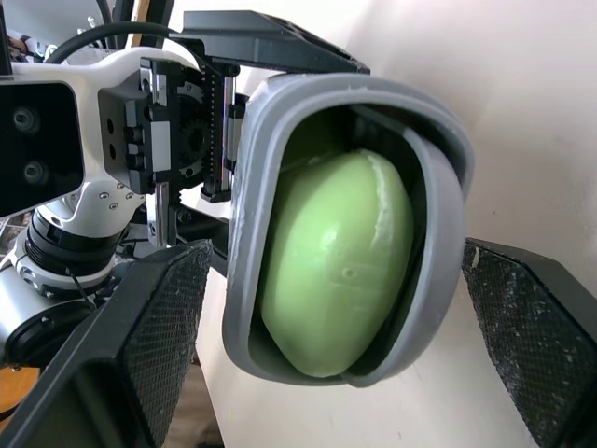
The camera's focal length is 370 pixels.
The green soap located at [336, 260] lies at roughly 6.4 cm from the camera.
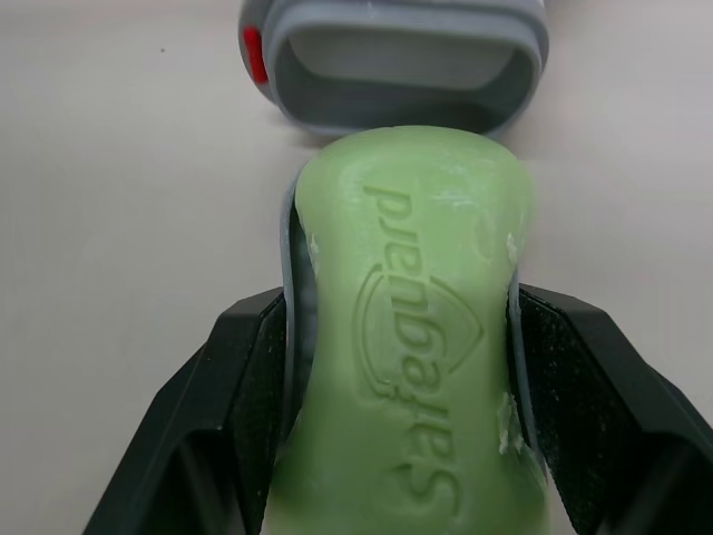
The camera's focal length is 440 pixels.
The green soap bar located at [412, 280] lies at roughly 7.8 cm from the camera.
